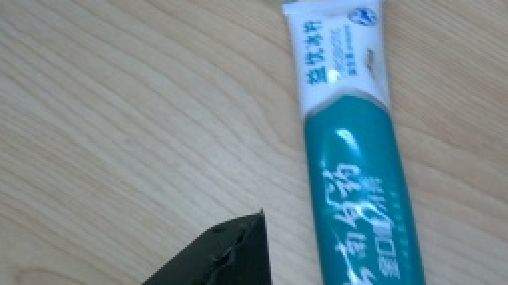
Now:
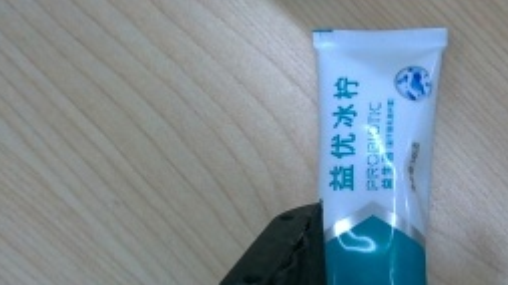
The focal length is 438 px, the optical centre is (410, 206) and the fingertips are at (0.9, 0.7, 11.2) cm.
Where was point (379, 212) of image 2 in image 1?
[349, 92]
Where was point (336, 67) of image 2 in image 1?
[302, 19]
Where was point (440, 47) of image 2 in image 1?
out of view
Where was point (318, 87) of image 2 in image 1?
[289, 38]
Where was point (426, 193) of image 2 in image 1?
[386, 89]
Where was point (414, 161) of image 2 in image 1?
[372, 62]
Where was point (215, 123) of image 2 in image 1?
[210, 76]
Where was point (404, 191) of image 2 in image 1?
[367, 78]
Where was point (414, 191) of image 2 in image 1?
[375, 80]
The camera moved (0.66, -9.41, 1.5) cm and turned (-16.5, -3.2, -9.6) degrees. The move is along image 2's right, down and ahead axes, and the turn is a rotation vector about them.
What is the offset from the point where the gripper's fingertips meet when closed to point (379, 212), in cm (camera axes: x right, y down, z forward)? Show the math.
Match in image 1: (349, 92)
Lens distortion: small
With the camera's turn undone = (349, 92) rotated by (16.5, 3.2, 9.6) degrees = (401, -65)
Parallax in y = -65 - 212 = -277 px
Pixels from centre = -65 - 206 = -271 px
Depth = (focal length * move down - pixels from centre * move ahead) / parallax = (438 * (-9.41) - (-271) * 1.5) / (-277) = (-4121.58 - (-406.5)) / (-277) = -3715.08 / (-277) = 13.4 cm
Right of the camera = (x - centre x) * depth / focal length = (379 - 410) * 13.4 / 438 = -0.9 cm
Down from the camera = (y - centre y) * depth / focal length = (212 - 206) * 13.4 / 438 = 0.2 cm
Offset = (right, down, depth) - fingertips = (-0.9, 0.2, 13.4) - (0.9, 0.7, 11.2) = (-1.8, -0.5, 2.2) cm
Between the fingers? no
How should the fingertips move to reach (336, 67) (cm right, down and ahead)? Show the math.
Match in image 1: (302, 19)
Lens distortion: small
With the camera's turn undone = (302, 19) rotated by (16.5, 3.2, 9.6) degrees = (359, -170)
Parallax in y = -170 - 67 = -237 px
Pixels from centre = -170 - 206 = -376 px
Depth = (focal length * move down - pixels from centre * move ahead) / parallax = (438 * (-9.41) - (-376) * 1.5) / (-237) = (-4121.58 - (-564)) / (-237) = -3557.58 / (-237) = 15.0 cm
Right of the camera = (x - centre x) * depth / focal length = (336 - 410) * 15.0 / 438 = -2.5 cm
Down from the camera = (y - centre y) * depth / focal length = (67 - 206) * 15.0 / 438 = -4.8 cm
Offset = (right, down, depth) - fingertips = (-2.5, -4.8, 15.0) - (0.9, 0.7, 11.2) = (-3.4, -5.5, 3.8) cm
Between the fingers? no
